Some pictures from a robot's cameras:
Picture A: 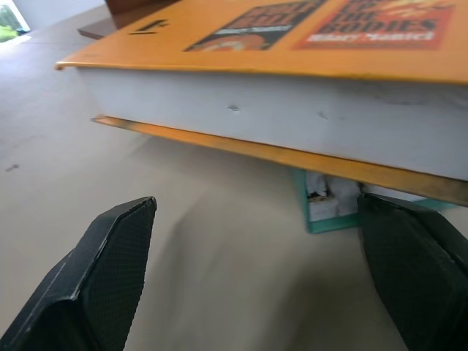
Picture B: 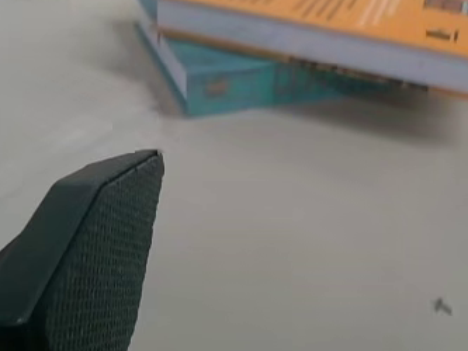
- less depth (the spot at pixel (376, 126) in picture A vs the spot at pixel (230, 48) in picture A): the spot at pixel (376, 126) in picture A
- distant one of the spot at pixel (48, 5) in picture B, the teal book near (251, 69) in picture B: the spot at pixel (48, 5) in picture B
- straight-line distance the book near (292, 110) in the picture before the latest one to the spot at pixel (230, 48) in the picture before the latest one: 3 cm
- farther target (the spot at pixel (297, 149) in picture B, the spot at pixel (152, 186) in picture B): the spot at pixel (297, 149) in picture B
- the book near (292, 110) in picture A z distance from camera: 8 cm
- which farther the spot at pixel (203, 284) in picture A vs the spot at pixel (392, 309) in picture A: the spot at pixel (203, 284) in picture A
